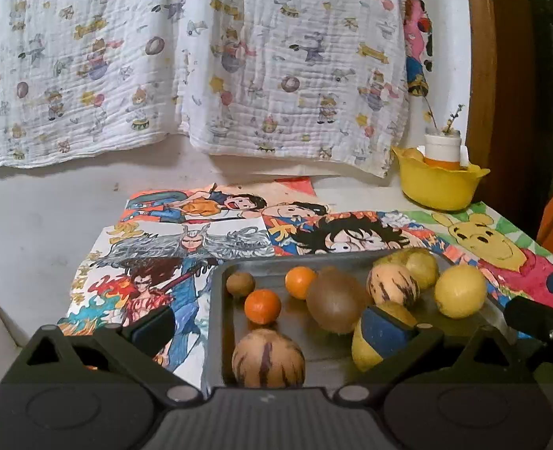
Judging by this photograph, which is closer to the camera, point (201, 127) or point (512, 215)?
point (201, 127)

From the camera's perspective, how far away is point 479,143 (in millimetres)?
545

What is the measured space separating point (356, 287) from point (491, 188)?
1.893ft

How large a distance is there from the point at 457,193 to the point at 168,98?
0.576m

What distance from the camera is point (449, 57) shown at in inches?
21.93

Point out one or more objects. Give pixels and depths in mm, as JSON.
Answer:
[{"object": "printed cloth", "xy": [195, 62], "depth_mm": 420}, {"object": "yellow bowl", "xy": [437, 184], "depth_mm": 495}, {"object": "steel tray", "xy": [216, 319], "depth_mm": 242}, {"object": "striped melon", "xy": [268, 362], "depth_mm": 169}, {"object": "brown kiwi", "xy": [334, 302], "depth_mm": 233}, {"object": "yellow lemon", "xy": [459, 296], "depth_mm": 238}]

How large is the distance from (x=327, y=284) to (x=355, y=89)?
0.449m

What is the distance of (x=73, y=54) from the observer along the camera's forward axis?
1.274ft

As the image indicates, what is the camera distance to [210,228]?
43.3cm

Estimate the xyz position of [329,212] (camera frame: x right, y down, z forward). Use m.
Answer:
(0.095, -0.023, 0.515)

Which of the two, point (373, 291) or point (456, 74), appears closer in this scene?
point (373, 291)

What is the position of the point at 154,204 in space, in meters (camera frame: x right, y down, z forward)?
(-0.222, -0.039, 0.498)

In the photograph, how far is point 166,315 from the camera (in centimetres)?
12.0

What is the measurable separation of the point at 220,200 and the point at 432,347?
0.508 meters

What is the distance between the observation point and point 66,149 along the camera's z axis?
18.18 inches

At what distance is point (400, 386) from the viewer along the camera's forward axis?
5.6cm

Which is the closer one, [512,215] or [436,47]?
[436,47]

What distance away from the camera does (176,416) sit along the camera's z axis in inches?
1.86
